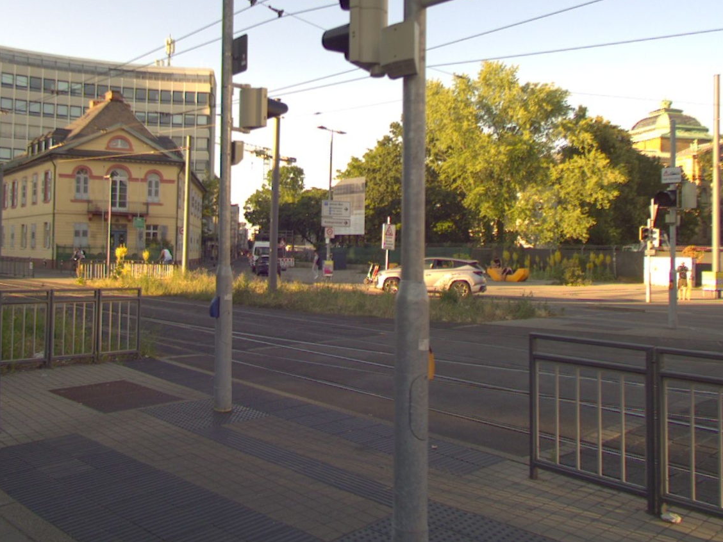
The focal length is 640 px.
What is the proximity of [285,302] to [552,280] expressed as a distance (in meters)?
33.1

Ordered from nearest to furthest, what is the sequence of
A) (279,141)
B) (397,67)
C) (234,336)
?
(397,67), (234,336), (279,141)

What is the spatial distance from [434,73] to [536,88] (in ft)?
220

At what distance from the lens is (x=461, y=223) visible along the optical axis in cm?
7218

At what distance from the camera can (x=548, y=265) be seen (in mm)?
51781

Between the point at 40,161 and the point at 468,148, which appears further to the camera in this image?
the point at 468,148

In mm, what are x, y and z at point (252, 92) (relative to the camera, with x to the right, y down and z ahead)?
(-1028, -1642, 5891)

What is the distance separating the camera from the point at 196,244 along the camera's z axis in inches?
2804

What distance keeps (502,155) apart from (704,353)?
52099 mm

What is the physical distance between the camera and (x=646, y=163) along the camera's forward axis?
82.8 m

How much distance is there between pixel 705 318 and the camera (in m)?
20.6

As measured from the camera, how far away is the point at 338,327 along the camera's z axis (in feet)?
46.0

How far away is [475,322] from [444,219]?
58.8m

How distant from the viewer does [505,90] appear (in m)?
64.3

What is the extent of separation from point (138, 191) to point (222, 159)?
4792 centimetres

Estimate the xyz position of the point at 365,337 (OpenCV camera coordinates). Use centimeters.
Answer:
(6, 122, 1224)

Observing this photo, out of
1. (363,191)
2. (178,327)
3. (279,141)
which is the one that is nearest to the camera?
(178,327)

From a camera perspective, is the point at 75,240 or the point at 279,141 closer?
the point at 279,141

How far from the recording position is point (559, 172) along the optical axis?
205ft

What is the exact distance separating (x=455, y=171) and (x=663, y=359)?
5477 cm

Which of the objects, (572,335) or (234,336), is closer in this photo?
(234,336)

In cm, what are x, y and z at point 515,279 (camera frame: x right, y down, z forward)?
(1059, 49, 4637)

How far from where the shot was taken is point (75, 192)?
4815 centimetres
